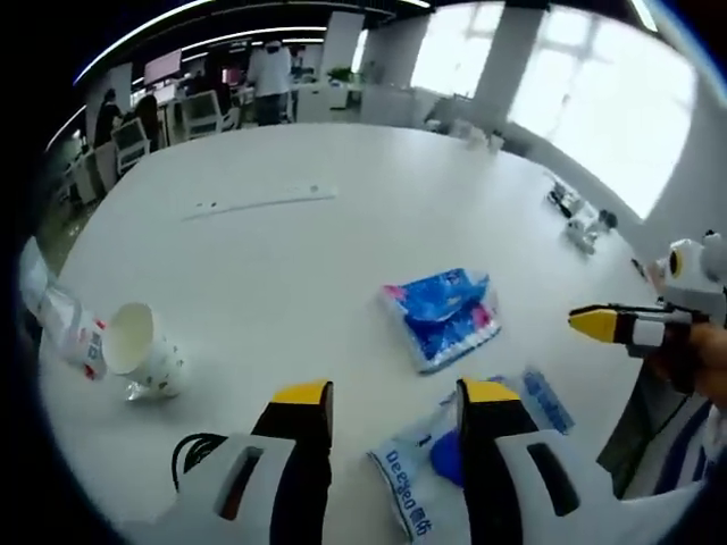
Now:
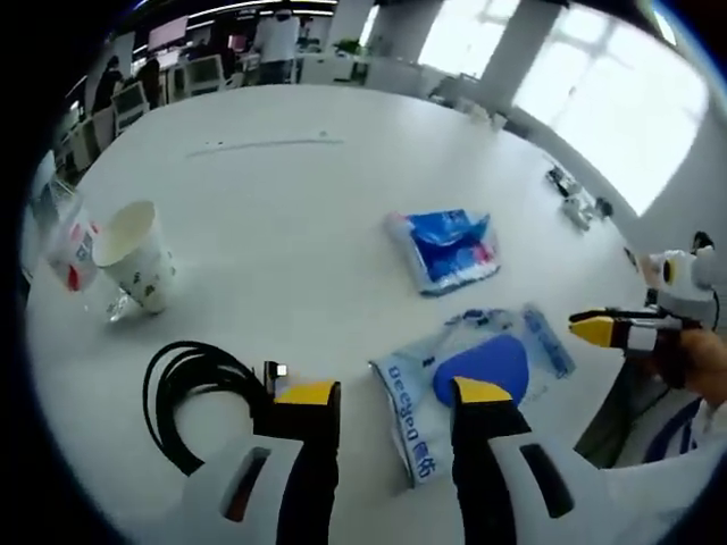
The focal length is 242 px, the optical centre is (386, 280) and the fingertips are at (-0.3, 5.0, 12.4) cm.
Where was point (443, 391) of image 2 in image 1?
[439, 465]
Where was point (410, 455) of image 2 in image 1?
[408, 521]
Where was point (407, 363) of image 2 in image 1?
[404, 446]
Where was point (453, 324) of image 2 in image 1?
[449, 402]
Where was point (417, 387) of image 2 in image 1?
[414, 466]
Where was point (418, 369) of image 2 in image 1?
[415, 449]
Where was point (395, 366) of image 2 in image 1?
[393, 450]
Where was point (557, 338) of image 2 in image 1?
[556, 398]
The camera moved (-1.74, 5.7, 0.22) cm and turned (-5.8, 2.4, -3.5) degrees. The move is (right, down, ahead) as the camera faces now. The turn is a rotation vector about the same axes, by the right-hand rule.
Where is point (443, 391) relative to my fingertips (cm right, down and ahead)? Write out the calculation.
Same point in image 1: (439, 465)
Lens distortion: too large to triangulate
Estimated depth ≈ 17.4 cm
Right of the camera ≈ 4.5 cm
Down from the camera ≈ 8.8 cm
From the fingertips = (right, down, depth) - fingertips = (4.5, 8.8, 17.4) - (-0.3, 5.0, 12.4) = (4.8, 3.8, 5.0) cm
Is that point where the fingertips would close? no
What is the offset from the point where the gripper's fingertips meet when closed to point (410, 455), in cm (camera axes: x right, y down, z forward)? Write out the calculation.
Same point in image 1: (408, 521)
Lens distortion: too large to triangulate
Estimated depth ≈ 13.5 cm
Right of the camera ≈ 1.6 cm
Down from the camera ≈ 12.2 cm
From the fingertips = (right, down, depth) - fingertips = (1.6, 12.2, 13.5) - (-0.3, 5.0, 12.4) = (1.9, 7.2, 1.1) cm
Is that point where the fingertips would close? no
